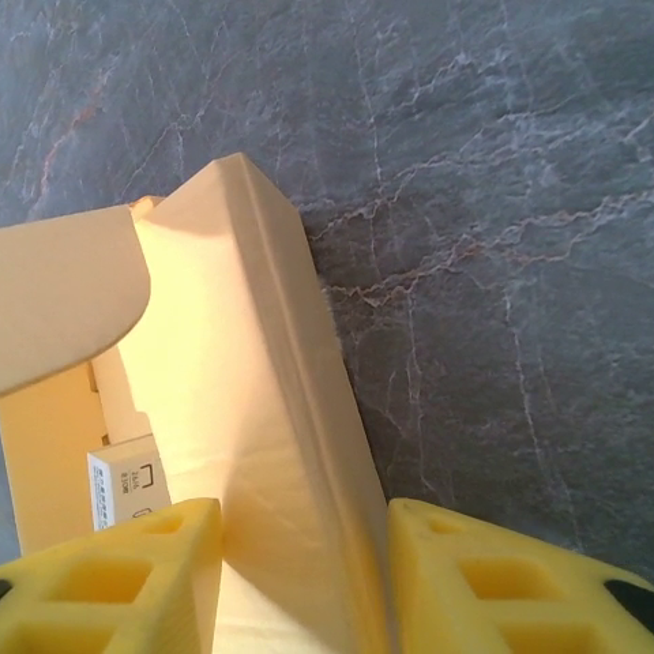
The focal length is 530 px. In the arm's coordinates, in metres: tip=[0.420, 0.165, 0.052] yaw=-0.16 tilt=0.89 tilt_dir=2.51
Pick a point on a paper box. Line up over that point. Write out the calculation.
Paper box: at (230, 383)
Where the gripper would land: (306, 522)
Gap right in the picture ≈ -0.017 m
Gap up in the picture ≈ 0.023 m
Picture right, in the arm's axes = (cos(yaw), sin(yaw)) = (cos(-0.16), sin(-0.16)) = (0.987, -0.159)
Picture up, in the arm's axes = (-sin(yaw), cos(yaw)) = (0.159, 0.987)
Move = gap right × picture right + gap up × picture up = -0.017 × (0.987, -0.159) + 0.023 × (0.159, 0.987) = (-0.013, 0.025) m
New position = tip + move = (0.420, 0.165) + (-0.013, 0.025) = (0.407, 0.190) m
Distance to move = √((-0.013)² + 0.025²) = 0.028 m
Lined up to begin with (within 0.02 m)? 0.028 ≥ 0.02, so no
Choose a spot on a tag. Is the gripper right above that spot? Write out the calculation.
Tag: at (127, 483)
Where the gripper would land: (306, 522)
Gap right in the picture ≈ -0.094 m
Gap up in the picture ≈ -0.023 m, ignoring height (the point only appears above the landing spot because of the viewpoint)
Picture right, in the arm's axes = (cos(yaw), sin(yaw)) = (cos(-0.16), sin(-0.16)) = (0.987, -0.159)
Picture up, in the arm's axes = (-sin(yaw), cos(yaw)) = (0.159, 0.987)
Move = gap right × picture right + gap up × picture up = -0.094 × (0.987, -0.159) + (-0.023) × (0.159, 0.987) = (-0.096, -0.008) m
New position = tip + move = (0.420, 0.165) + (-0.096, -0.008) = (0.324, 0.157) m
Distance to move = √((-0.096)² + (-0.008)²) = 0.096 m
Lined up (within 0.02 m)? 0.096 ≥ 0.02, so no
